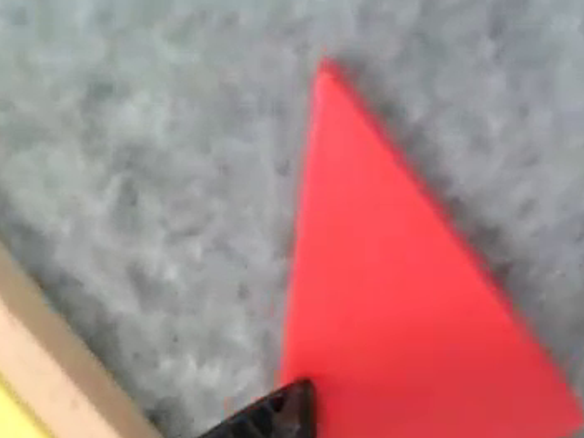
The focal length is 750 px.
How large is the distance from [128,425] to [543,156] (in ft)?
0.26

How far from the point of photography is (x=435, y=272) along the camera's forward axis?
107mm

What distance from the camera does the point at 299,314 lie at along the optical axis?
11.4 cm

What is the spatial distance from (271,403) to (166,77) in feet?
0.16

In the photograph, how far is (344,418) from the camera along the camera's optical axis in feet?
0.39

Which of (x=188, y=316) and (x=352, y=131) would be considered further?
(x=188, y=316)

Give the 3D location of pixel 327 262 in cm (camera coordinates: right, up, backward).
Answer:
(0.5, -0.6, -10.9)

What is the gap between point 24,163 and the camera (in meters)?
0.12

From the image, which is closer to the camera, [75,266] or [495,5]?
[495,5]

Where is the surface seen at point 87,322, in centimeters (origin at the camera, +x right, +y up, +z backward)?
(-3.3, -1.7, -12.4)

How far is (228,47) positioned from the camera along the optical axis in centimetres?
10.6

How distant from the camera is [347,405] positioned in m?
0.12

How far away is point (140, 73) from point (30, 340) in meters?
0.04

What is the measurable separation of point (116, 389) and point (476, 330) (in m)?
0.06

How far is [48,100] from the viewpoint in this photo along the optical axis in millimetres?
111

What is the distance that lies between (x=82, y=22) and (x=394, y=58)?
0.04 meters

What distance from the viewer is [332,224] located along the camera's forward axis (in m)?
0.11

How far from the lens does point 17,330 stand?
0.12 m

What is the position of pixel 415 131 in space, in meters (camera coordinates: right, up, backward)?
(0.018, 0.012, -0.106)

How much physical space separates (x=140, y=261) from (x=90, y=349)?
0.061ft

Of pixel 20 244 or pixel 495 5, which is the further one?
pixel 20 244
